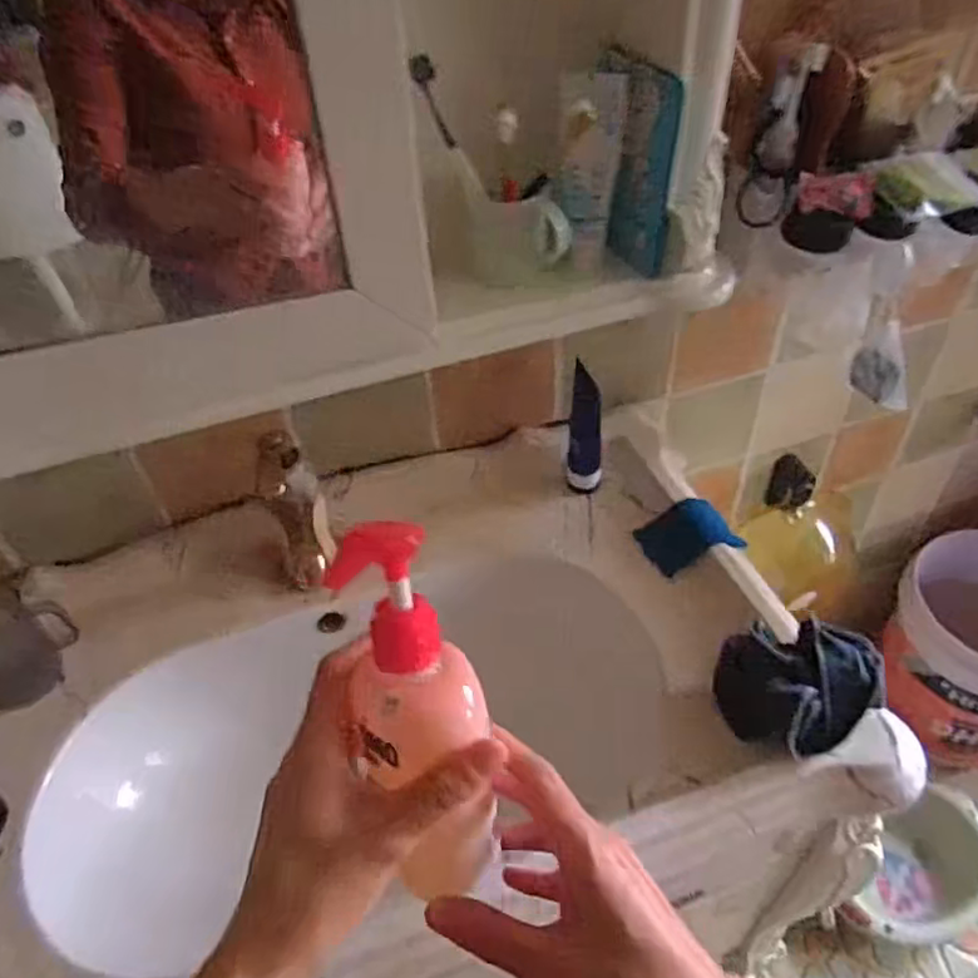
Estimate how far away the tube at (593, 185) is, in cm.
60.0
